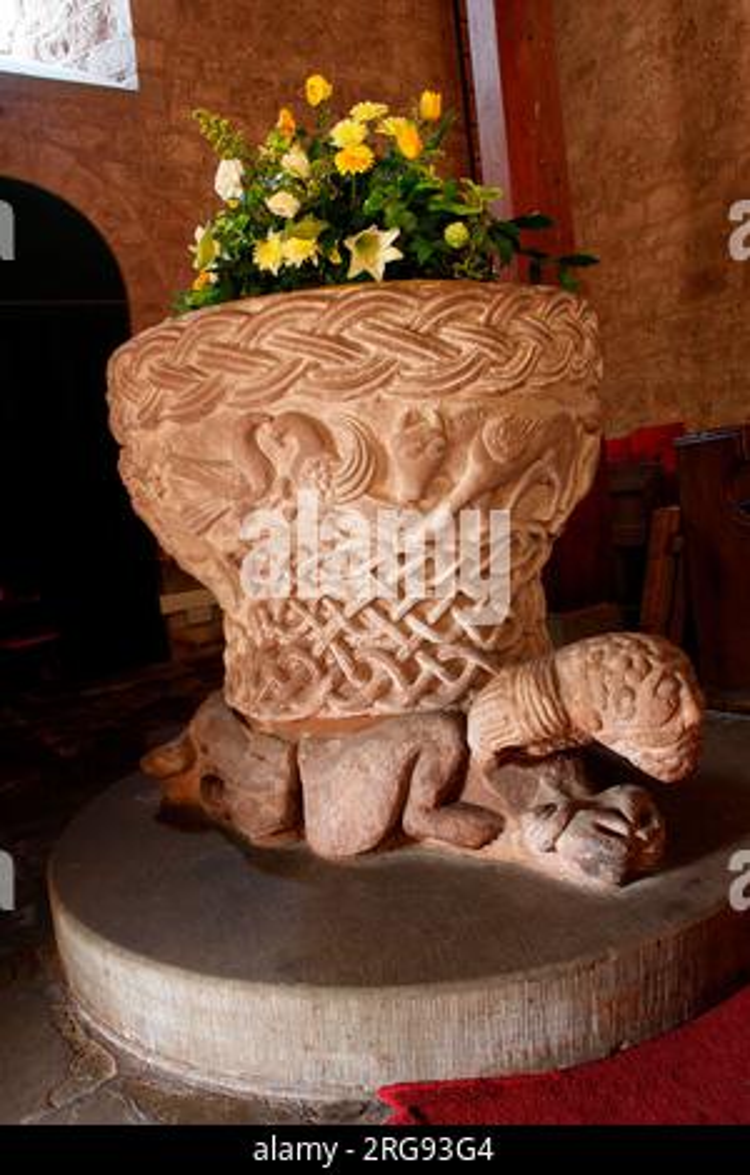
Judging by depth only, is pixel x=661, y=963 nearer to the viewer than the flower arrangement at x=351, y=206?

Yep.

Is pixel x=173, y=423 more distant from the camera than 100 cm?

Yep.

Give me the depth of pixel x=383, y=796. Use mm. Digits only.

1979

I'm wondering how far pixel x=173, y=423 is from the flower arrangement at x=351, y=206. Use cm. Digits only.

44.6

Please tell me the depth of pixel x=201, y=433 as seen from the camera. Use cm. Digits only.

204.6

